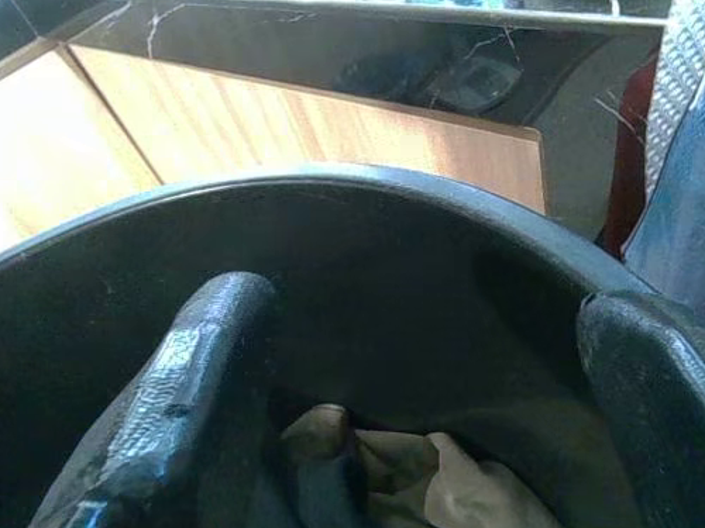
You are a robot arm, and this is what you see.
Query: Camera distance of the spot at pixel (444,145)?
Result: 0.515 metres
Query: How far is the spot at pixel (654,16) from me, looking through this camera?
Result: 0.302 metres
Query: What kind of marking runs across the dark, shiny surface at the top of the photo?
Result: It has thin, pale, irregular veins like those in marble.
Query: Is the black basket @ (351,192) more than 0.3 metres from where the picture was taken? Answer yes or no.
Result: No
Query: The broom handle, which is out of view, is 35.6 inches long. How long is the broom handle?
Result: The broom handle is 35.6 inches long.
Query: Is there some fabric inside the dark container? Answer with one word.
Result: Yes
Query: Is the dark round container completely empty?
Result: No, there is some crumpled tan material inside it.
